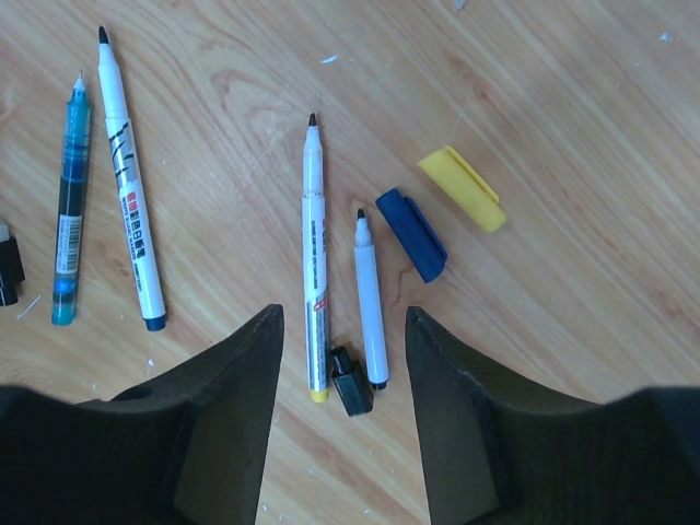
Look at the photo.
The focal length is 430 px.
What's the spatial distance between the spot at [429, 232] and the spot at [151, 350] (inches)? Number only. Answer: 6.1
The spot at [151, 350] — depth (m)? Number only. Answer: 0.221
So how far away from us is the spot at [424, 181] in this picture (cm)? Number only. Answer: 18.0
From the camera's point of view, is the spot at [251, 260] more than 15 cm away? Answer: yes
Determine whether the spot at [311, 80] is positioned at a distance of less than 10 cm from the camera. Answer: no
